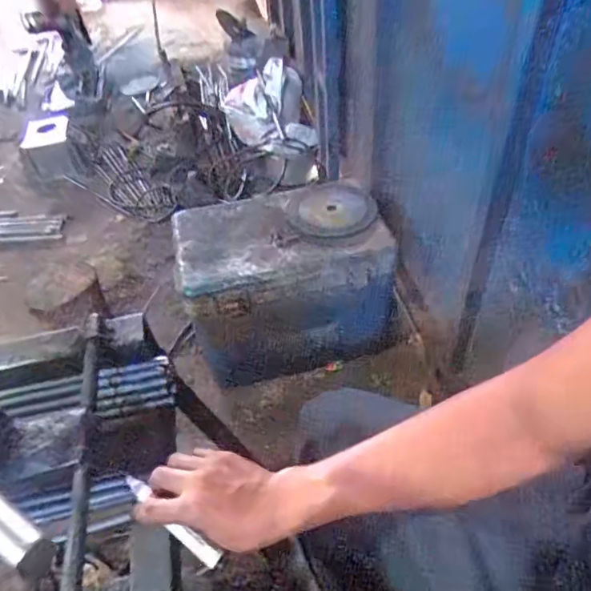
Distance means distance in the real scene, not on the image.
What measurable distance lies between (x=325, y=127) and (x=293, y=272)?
0.755 meters

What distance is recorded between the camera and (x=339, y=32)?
3.890ft

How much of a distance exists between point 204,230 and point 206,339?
0.301 meters

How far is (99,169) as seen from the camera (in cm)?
212.9

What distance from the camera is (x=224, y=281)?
3.520 ft

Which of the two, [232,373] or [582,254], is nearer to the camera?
[582,254]

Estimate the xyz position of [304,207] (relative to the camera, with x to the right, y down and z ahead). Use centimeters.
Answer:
(2.2, -21.4, 123.3)

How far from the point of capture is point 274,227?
1193 mm

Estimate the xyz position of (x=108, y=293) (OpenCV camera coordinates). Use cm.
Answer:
(-61.5, -0.7, 167.7)

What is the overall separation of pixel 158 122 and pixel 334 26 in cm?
137.6

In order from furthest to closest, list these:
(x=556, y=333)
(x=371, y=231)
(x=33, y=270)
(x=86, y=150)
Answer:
(x=86, y=150) → (x=33, y=270) → (x=371, y=231) → (x=556, y=333)

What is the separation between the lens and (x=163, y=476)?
1.563ft

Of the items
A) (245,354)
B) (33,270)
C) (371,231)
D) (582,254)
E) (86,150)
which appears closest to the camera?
(582,254)

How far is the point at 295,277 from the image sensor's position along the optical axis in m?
1.114

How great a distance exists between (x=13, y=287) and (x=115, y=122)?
1.027 meters

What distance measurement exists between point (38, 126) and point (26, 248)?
26.10 inches

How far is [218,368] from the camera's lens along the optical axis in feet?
4.568

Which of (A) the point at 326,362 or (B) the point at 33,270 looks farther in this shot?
(B) the point at 33,270

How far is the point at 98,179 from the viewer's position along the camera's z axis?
6.700 ft

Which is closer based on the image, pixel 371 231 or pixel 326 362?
pixel 371 231

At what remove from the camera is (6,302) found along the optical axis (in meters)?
1.665

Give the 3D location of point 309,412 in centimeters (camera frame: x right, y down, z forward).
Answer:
(3.8, 32.2, 139.7)

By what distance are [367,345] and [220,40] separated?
204.7cm
